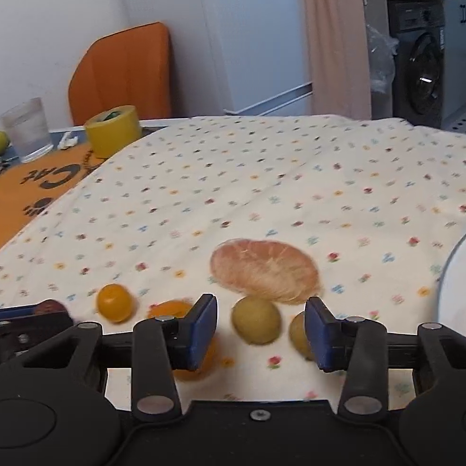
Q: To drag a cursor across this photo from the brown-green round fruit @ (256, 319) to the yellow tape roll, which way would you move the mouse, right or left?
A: left
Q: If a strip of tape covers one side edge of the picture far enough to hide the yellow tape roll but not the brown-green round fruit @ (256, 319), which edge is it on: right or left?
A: left
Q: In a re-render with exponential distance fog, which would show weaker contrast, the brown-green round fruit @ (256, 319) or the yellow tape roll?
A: the yellow tape roll
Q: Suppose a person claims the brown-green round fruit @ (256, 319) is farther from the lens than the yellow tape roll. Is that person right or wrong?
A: wrong
